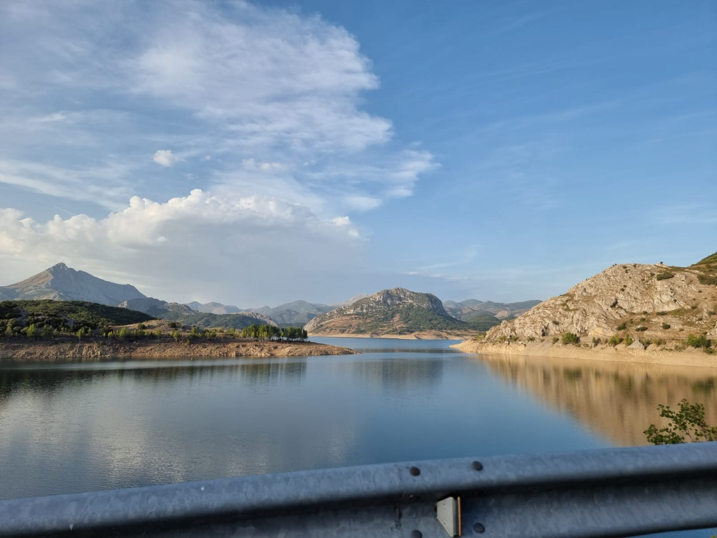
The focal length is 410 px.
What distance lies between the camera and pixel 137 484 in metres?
22.5

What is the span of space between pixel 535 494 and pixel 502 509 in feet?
0.79

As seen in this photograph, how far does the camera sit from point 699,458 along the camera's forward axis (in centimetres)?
264

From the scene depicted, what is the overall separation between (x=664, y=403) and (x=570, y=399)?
34.0 feet

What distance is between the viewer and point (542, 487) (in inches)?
101

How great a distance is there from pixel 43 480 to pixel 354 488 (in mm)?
29509

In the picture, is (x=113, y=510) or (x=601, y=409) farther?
(x=601, y=409)

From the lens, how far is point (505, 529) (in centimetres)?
249

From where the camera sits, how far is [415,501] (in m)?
2.41

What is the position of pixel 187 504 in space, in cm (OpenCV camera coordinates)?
(-91, 126, 220)

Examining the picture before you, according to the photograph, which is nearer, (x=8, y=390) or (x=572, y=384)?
(x=8, y=390)

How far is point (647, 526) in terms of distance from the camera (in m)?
2.67

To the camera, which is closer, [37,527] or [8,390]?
[37,527]

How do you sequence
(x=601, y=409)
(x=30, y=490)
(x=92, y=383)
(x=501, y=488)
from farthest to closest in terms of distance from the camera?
(x=92, y=383) > (x=601, y=409) > (x=30, y=490) > (x=501, y=488)

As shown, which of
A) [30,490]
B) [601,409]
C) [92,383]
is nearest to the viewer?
[30,490]

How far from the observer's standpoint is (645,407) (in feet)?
156

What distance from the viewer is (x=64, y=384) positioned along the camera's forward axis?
197 ft

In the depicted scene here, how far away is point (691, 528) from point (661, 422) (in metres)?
47.6

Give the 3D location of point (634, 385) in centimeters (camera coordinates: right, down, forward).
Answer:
(4457, 1875, 6656)

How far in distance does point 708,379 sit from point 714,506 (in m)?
92.8

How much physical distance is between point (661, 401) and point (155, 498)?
64.4 m

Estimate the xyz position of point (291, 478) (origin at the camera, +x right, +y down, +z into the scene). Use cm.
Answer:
(-39, 121, 238)

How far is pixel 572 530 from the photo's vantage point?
2561 mm
